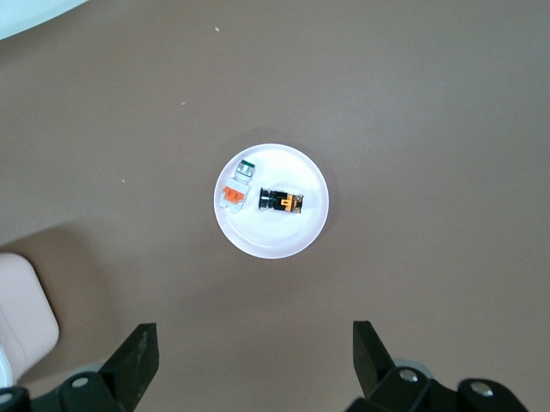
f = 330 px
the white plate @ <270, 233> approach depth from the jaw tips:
391 millimeters
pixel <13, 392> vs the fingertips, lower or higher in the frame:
lower
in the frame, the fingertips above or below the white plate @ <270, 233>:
below
